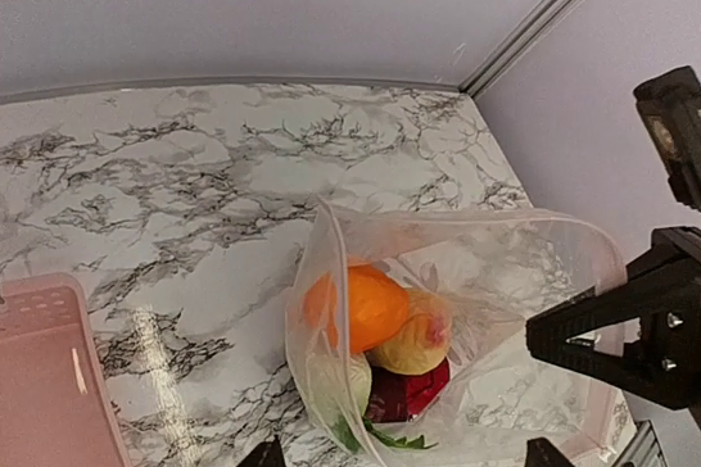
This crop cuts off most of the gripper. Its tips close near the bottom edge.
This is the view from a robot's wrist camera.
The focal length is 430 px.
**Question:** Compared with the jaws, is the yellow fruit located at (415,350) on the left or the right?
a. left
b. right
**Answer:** b

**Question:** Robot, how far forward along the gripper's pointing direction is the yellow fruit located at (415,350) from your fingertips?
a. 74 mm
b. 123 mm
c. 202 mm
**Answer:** c

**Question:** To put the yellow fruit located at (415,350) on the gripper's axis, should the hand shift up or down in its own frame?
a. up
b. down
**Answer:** b

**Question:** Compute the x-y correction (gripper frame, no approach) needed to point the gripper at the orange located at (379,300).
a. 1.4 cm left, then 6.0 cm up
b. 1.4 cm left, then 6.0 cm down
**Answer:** b

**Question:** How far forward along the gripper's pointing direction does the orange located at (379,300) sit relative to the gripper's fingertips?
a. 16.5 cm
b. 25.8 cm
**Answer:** a

